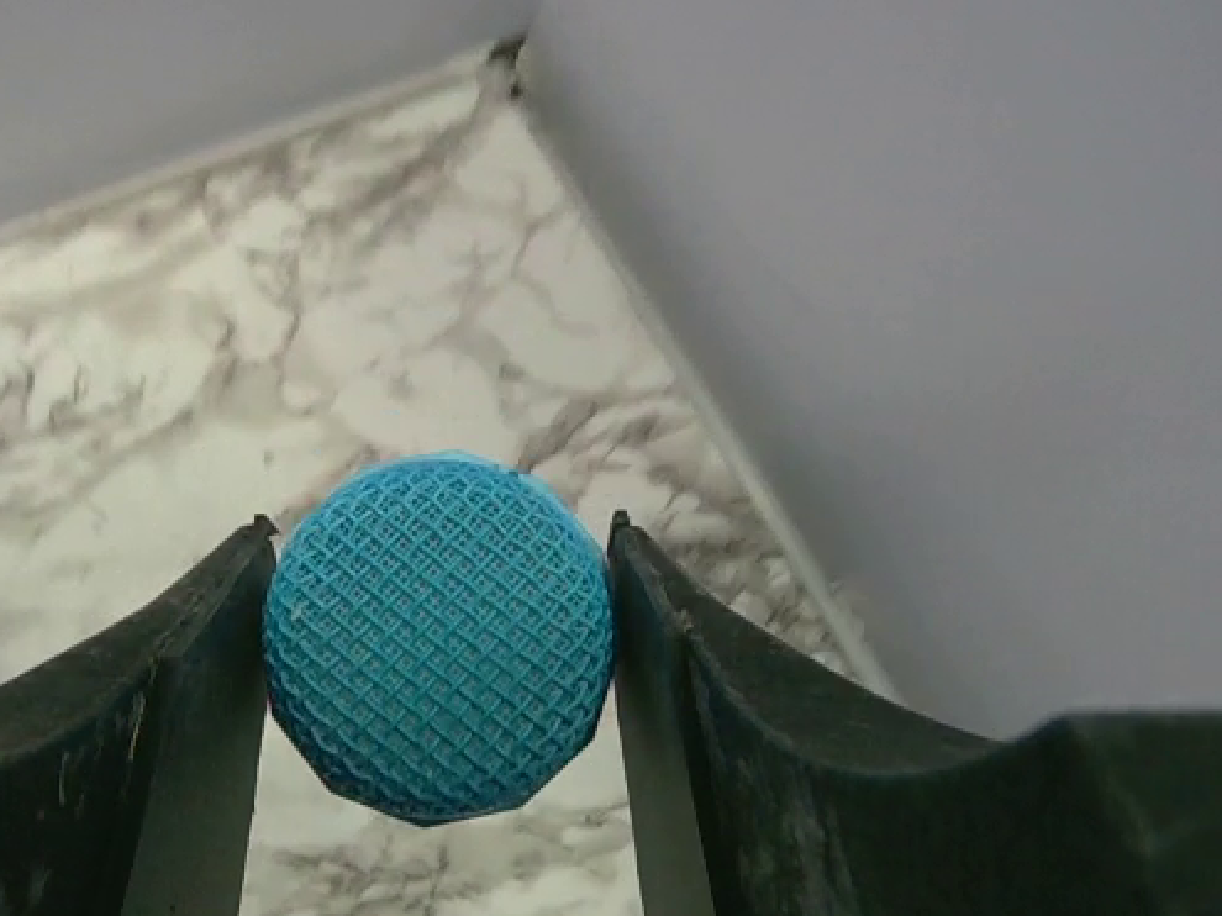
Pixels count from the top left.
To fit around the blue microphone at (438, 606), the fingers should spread 4.4 centimetres.
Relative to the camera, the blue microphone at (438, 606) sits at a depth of 12.1 centimetres.
